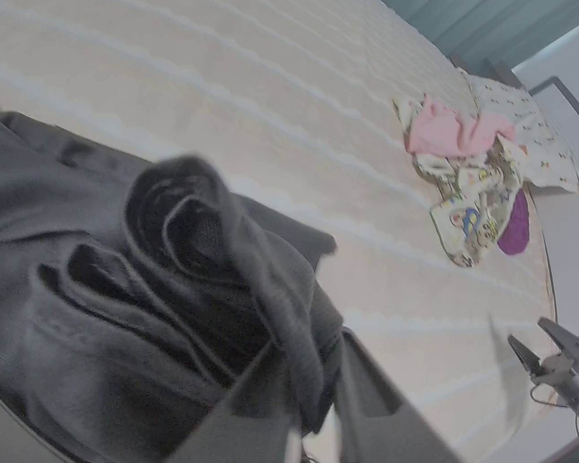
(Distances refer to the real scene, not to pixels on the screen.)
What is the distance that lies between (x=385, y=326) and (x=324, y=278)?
0.079 meters

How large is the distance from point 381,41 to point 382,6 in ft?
1.543

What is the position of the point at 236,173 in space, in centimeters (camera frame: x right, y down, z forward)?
(-4.0, -4.3, 17.1)

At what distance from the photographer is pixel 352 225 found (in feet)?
0.678

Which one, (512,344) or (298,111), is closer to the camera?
(298,111)

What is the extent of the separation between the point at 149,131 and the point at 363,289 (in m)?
0.212

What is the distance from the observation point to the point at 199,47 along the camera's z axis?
18.5 cm

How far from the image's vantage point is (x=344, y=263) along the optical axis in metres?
0.192

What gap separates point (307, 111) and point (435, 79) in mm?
604

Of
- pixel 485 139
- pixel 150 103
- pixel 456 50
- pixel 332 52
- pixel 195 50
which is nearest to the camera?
pixel 150 103

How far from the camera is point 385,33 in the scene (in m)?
0.461

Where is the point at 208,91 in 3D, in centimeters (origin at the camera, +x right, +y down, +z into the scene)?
(-7.3, -12.0, 17.8)

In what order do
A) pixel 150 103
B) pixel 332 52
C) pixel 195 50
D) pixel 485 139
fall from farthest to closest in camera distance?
pixel 332 52
pixel 485 139
pixel 195 50
pixel 150 103

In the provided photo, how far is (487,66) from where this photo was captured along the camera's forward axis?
95.5 cm

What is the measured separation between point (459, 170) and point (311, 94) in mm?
241

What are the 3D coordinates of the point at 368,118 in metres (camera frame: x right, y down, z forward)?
(0.102, -0.148, 0.273)

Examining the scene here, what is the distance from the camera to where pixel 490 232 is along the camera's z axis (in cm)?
25.7

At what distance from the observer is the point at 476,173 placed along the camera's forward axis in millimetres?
275

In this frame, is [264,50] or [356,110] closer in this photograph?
[264,50]

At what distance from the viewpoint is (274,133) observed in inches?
7.76

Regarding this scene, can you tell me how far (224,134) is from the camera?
0.175m

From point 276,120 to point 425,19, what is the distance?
4.902ft

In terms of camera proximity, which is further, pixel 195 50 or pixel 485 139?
pixel 485 139
